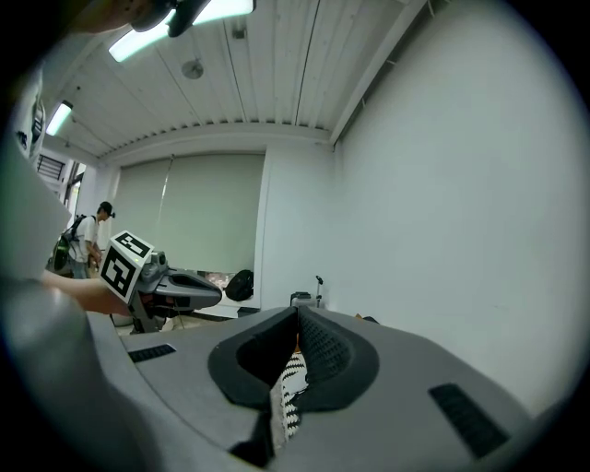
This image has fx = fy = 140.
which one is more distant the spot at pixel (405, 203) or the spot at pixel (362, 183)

the spot at pixel (362, 183)

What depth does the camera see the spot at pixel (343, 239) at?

1.87 m

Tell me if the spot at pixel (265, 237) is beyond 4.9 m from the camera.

no

